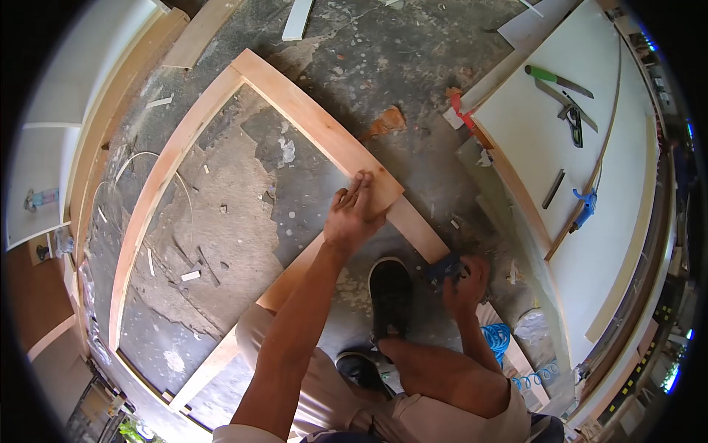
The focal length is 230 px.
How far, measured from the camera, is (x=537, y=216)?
0.36m

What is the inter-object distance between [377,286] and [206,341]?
58.1 centimetres

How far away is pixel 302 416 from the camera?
0.31 meters

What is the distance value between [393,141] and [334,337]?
518mm

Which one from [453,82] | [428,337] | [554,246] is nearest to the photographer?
[554,246]

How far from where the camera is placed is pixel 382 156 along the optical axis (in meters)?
0.48

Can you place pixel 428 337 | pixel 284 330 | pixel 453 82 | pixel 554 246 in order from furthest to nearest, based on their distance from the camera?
pixel 428 337 → pixel 453 82 → pixel 554 246 → pixel 284 330

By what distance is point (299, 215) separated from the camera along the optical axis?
1.632 ft

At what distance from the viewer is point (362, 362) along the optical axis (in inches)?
21.79

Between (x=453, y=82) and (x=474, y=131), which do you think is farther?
(x=453, y=82)

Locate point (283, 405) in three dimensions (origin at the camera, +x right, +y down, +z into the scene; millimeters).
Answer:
(-83, 197, 198)

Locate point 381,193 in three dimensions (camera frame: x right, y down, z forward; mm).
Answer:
(52, -84, 461)

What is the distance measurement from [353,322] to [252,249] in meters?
0.32

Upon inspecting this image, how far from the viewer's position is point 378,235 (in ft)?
1.73

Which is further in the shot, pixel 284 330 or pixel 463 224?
pixel 463 224

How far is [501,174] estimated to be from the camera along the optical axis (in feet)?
1.26

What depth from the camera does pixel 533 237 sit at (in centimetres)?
41.9

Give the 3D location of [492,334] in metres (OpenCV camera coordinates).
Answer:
(0.392, 0.285, 0.523)

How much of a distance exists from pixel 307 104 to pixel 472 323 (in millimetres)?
567

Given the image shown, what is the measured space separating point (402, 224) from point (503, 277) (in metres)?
0.37

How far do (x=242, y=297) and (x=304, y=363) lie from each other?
35.0 centimetres

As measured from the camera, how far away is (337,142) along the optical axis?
0.43m

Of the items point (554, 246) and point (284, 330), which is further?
point (554, 246)
